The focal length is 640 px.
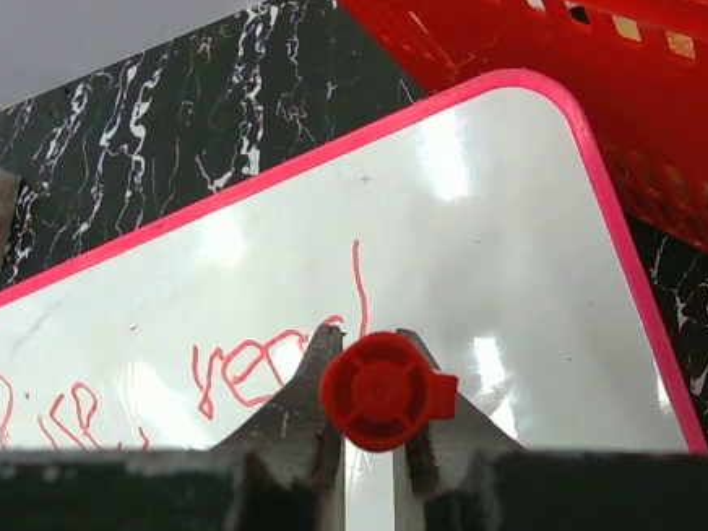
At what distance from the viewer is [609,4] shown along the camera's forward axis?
13.6 centimetres

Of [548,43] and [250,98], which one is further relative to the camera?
[250,98]

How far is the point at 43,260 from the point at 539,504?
0.653 metres

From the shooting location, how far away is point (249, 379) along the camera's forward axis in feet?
0.805

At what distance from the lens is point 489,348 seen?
0.213 meters

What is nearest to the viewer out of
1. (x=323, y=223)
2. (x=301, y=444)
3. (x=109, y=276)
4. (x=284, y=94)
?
(x=301, y=444)

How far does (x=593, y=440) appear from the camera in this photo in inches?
8.15

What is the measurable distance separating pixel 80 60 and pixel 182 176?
0.806 feet

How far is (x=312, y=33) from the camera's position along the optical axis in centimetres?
54.0

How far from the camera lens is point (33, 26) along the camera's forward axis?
649mm

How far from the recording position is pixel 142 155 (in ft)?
1.956

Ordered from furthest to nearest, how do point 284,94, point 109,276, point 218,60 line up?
1. point 218,60
2. point 284,94
3. point 109,276

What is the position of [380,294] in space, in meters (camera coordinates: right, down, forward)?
(0.009, 0.010, 0.222)

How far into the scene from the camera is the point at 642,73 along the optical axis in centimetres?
18.0

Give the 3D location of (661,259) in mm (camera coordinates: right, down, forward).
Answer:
(162, -3, 326)

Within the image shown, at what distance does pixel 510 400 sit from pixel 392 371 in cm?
14.3

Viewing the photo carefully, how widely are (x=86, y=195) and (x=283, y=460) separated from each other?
59.9 centimetres

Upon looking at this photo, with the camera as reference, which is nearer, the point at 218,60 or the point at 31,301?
the point at 31,301

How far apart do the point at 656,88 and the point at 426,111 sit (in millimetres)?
69

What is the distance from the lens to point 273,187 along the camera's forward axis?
0.741 feet

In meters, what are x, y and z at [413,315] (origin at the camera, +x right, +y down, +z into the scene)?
(0.021, 0.017, 0.220)

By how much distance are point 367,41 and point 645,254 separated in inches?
11.08

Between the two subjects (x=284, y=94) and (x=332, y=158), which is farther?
(x=284, y=94)
